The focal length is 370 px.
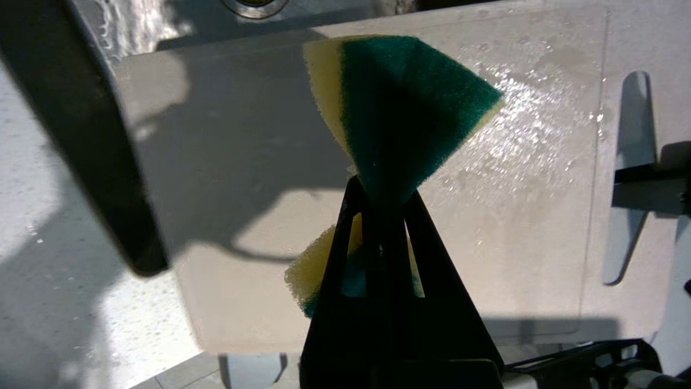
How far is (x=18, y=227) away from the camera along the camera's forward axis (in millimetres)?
317

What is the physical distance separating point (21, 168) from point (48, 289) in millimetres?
112

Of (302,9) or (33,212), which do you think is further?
(302,9)

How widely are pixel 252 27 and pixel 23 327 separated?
0.467m

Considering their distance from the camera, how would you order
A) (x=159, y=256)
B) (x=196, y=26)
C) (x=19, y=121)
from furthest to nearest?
(x=196, y=26) → (x=159, y=256) → (x=19, y=121)

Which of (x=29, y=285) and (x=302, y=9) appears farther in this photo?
(x=302, y=9)

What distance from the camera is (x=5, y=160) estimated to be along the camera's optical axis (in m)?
0.306

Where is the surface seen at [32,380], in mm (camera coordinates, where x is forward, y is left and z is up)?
(343, 296, -176)

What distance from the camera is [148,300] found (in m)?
0.359

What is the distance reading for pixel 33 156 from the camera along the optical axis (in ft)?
1.017

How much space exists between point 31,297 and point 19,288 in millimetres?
12

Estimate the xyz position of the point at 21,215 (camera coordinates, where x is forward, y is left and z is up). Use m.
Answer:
(0.316, 0.281, -0.018)

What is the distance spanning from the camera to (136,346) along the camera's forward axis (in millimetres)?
364

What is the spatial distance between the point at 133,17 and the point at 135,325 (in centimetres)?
41.3

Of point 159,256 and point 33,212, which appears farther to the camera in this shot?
point 159,256

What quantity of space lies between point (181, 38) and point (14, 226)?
1.101 feet

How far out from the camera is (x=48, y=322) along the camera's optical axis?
338mm

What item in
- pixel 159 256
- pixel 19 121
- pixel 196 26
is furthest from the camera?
pixel 196 26

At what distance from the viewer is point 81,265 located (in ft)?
1.103

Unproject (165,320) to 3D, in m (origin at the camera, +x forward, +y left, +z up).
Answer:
(0.367, 0.182, -0.128)

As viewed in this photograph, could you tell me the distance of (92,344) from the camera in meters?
0.352

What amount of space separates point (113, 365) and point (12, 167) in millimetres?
207

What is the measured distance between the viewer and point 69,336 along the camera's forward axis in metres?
0.345
